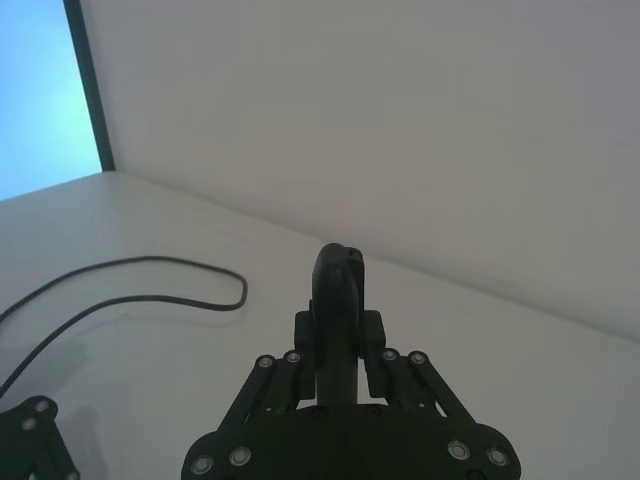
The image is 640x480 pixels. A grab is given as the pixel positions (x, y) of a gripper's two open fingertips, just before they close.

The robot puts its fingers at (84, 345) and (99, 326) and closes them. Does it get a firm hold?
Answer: No

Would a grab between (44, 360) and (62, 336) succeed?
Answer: Yes

